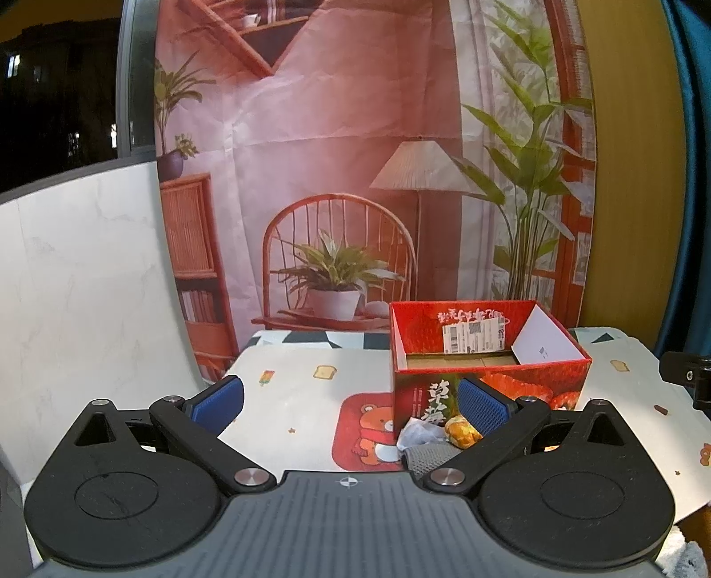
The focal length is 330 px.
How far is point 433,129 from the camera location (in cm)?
71.6

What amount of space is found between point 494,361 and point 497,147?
517 millimetres

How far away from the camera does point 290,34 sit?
67.1 centimetres

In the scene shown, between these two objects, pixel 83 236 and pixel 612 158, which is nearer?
pixel 612 158

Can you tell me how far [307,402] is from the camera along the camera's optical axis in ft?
1.810

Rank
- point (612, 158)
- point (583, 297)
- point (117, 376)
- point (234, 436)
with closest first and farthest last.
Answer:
1. point (234, 436)
2. point (612, 158)
3. point (583, 297)
4. point (117, 376)

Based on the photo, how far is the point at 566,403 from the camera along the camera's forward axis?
409 millimetres

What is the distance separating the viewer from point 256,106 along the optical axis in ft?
2.495

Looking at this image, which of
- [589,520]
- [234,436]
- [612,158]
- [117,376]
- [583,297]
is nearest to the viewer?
[589,520]

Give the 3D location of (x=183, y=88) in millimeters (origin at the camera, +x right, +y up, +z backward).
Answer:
(-530, 640, -762)

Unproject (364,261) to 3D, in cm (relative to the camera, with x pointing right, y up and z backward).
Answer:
(2.5, 8.9, -86.7)

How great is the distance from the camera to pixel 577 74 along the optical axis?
577 mm

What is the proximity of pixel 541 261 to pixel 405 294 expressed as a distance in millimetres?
393

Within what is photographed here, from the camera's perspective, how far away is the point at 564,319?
2.702 ft

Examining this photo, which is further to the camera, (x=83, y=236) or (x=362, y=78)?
(x=83, y=236)

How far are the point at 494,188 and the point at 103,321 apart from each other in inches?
53.18

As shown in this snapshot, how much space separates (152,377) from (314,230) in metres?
0.933

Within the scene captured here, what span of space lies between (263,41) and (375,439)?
0.999m

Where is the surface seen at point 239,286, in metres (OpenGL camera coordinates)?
(-0.353, 0.024, -0.957)

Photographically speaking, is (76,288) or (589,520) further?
(76,288)

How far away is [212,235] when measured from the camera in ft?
2.988

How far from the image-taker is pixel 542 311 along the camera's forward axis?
56.5 cm

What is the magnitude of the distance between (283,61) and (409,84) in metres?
0.346
